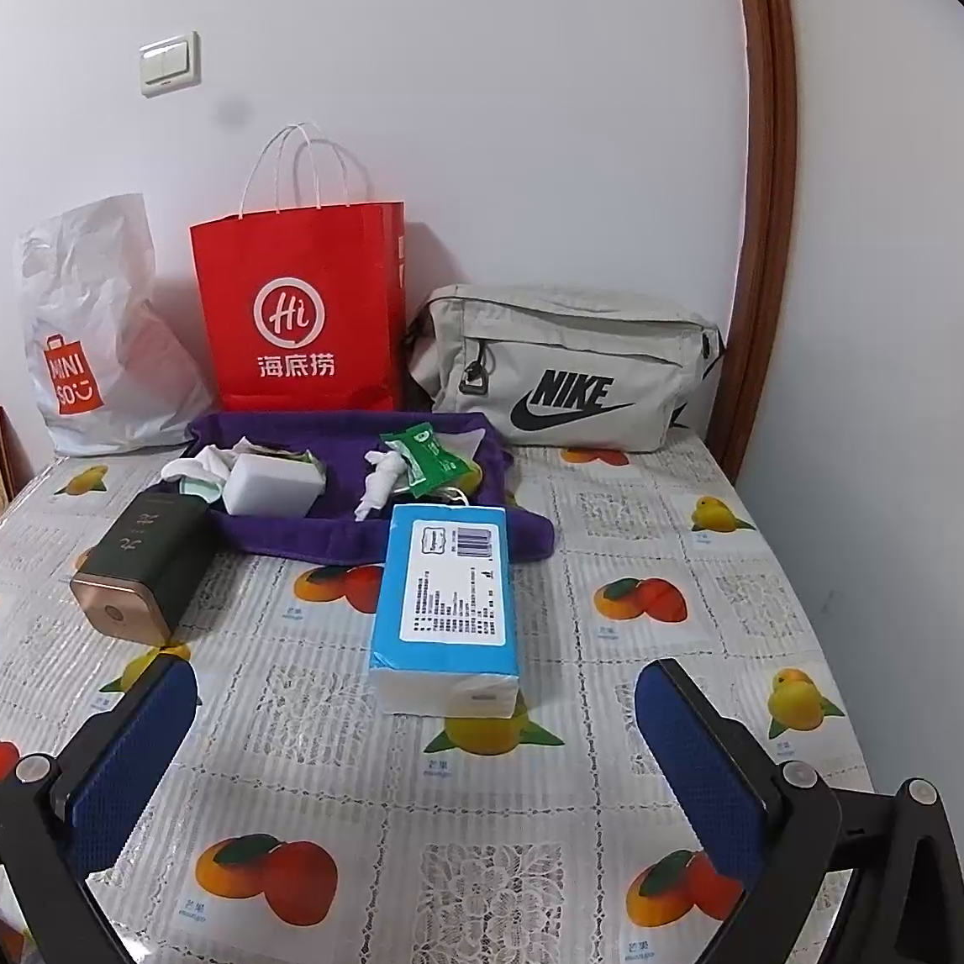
Someone directly behind the camera, looking where it looks, wants to face the purple cloth at [313, 533]. Should they turn right or left?
left
Would it be wrong to call the blue tissue pack the smaller one compared with the grey bag at [566, 369]?
no
Suppose the purple cloth at [313, 533] gets bumped leftward in the photo. Does that move it toward the centre?
no
If the blue tissue pack and the grey bag at [566, 369] were moved into a crowded drawer, which would need the larger clear patch, the grey bag at [566, 369] or the blue tissue pack?
the grey bag
